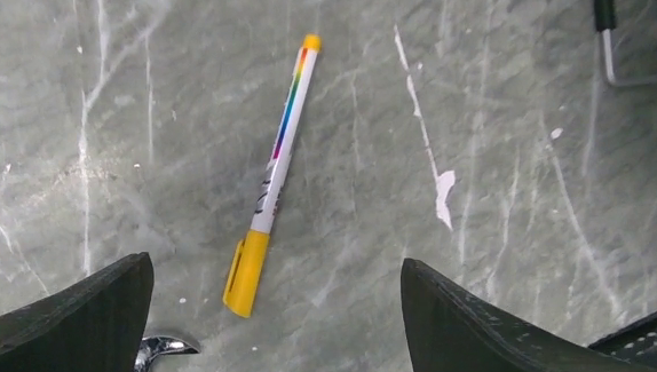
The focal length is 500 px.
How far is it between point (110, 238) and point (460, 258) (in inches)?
7.37

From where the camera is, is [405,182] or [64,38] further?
[405,182]

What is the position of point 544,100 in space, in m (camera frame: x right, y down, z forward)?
(0.126, -0.050, 0.301)

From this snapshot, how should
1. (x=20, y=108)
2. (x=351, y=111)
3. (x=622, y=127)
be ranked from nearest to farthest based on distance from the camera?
1. (x=20, y=108)
2. (x=351, y=111)
3. (x=622, y=127)

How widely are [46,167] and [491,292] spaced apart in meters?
0.24

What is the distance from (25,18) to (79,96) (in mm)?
40

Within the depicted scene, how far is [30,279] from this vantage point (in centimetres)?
21.2

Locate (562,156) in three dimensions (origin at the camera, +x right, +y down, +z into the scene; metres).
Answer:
(0.139, -0.017, 0.305)

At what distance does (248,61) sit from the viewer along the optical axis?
24.4cm

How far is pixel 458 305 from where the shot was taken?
0.10 m

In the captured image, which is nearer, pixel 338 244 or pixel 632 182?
pixel 338 244

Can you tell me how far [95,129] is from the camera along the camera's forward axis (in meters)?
0.22

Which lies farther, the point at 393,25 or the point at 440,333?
the point at 393,25

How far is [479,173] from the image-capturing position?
0.941 feet

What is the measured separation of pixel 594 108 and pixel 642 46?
54 millimetres

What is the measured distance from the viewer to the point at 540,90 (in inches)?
11.80

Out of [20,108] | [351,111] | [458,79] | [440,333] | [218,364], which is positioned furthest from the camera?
[458,79]

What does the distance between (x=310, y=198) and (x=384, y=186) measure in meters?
0.04

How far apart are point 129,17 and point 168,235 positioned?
10.3cm

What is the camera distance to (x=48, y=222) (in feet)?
0.70

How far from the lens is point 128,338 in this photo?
4.83 inches

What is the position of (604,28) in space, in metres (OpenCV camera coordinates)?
(0.164, -0.094, 0.308)

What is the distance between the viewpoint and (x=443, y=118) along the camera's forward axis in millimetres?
279
